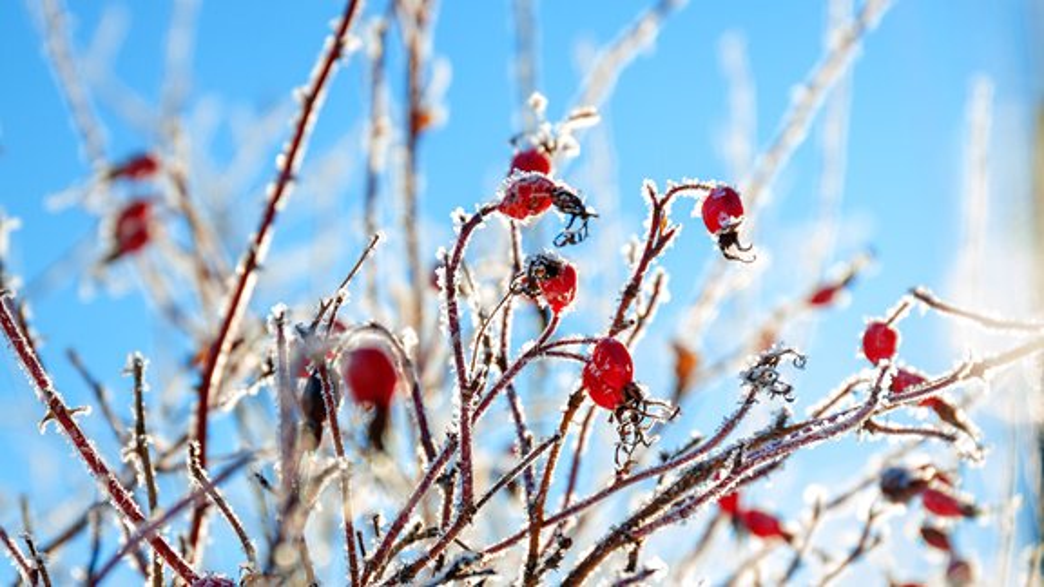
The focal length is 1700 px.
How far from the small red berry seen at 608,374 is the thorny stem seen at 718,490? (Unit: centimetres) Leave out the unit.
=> 4
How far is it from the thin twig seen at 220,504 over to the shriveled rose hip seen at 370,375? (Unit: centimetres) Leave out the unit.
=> 6
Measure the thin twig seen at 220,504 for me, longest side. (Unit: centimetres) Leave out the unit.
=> 3
